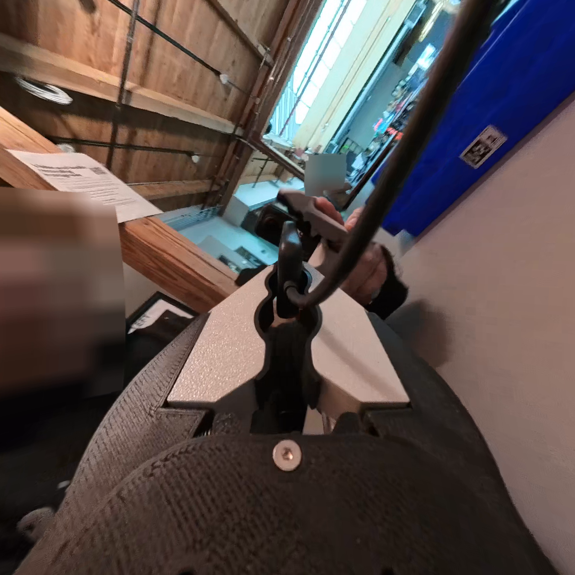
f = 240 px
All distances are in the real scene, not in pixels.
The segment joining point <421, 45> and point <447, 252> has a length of 705.8 centimeters.
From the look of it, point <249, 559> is 3.8 centimeters from the camera.
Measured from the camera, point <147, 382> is 6.8 centimeters away.
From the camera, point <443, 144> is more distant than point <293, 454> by 26.4 centimeters.
